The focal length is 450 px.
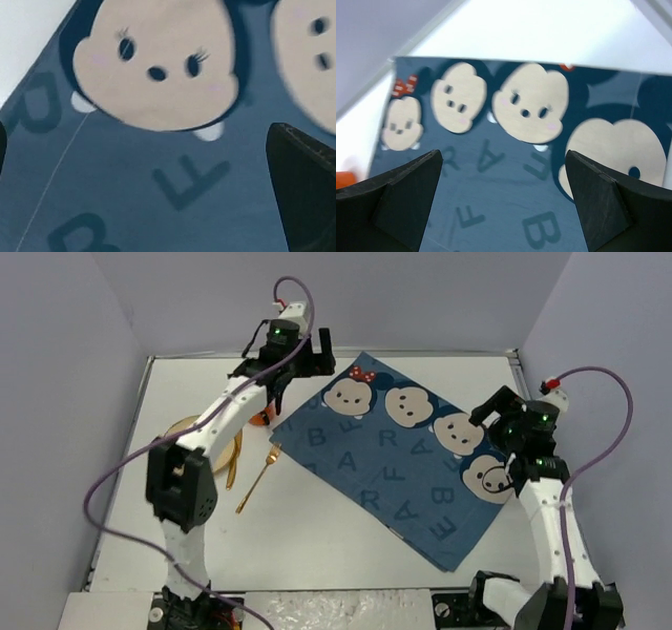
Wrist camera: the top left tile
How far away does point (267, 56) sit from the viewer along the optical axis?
39.7 cm

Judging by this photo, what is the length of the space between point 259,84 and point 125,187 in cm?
14.8

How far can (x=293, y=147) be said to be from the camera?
0.125 m

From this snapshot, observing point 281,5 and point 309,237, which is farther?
point 281,5

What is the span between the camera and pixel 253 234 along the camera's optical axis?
37.9 cm

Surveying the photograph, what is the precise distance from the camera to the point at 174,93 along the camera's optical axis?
367 millimetres

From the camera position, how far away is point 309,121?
40.5 centimetres

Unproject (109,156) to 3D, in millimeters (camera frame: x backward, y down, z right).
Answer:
(-347, 23, -45)

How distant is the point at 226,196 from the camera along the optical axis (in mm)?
374

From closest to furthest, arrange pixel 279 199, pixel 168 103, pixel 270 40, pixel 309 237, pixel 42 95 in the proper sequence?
pixel 309 237 < pixel 279 199 < pixel 42 95 < pixel 168 103 < pixel 270 40

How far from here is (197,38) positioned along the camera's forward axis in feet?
1.238

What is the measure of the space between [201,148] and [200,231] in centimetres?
6.6

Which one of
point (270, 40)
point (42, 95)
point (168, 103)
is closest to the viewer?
point (42, 95)

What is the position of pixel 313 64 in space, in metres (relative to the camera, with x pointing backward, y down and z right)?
(-0.412, -0.058, 0.135)

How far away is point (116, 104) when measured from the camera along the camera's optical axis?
1.152 ft

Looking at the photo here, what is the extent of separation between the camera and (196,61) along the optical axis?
0.375 m

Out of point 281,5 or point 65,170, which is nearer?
point 65,170

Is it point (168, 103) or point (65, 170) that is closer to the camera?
point (65, 170)

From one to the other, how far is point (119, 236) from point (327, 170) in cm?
26.4

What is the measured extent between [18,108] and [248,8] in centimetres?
21.7

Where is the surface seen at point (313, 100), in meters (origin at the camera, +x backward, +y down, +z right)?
(-0.409, -0.024, 0.133)

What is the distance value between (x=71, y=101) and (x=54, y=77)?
0.023m

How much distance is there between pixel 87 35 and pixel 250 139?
16.2cm
